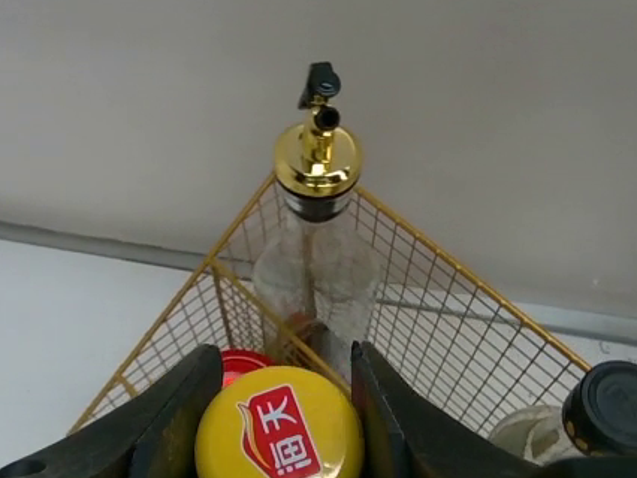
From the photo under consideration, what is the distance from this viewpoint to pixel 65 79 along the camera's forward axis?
43.7 cm

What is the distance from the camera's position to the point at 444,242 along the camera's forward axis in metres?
0.508

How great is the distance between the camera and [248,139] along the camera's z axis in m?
0.451

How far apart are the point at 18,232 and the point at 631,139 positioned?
0.551m

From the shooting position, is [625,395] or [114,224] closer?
[625,395]

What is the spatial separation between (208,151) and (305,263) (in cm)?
22.4

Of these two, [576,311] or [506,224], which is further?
[576,311]

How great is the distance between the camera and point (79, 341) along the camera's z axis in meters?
0.518

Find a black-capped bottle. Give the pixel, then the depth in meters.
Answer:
[619, 407], 0.189 meters

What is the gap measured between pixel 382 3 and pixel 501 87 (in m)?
0.092

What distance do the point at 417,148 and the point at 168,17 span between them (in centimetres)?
18.8

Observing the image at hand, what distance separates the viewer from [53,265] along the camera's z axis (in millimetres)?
565

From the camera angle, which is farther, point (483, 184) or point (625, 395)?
point (483, 184)

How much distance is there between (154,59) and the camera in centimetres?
40.7

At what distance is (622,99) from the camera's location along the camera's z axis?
366mm

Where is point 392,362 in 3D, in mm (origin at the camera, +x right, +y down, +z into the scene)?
(65, 109, 518)

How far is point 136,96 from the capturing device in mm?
437

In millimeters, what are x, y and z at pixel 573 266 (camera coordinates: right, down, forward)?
(215, 24, 501)
